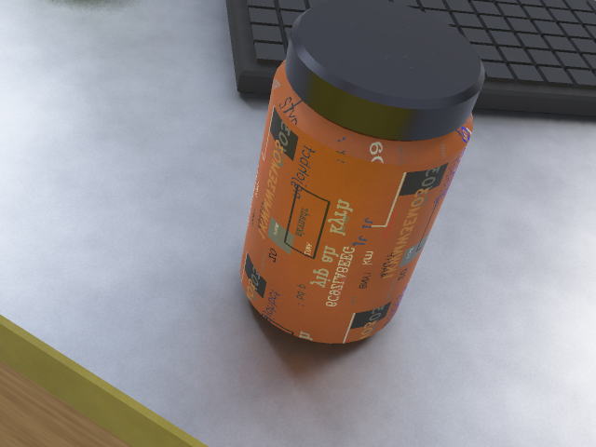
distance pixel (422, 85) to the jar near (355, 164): 30 millimetres
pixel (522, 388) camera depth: 280 millimetres
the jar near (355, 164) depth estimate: 213 millimetres
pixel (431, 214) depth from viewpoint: 242 millimetres
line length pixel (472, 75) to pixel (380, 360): 116 millimetres
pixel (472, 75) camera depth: 217 millimetres
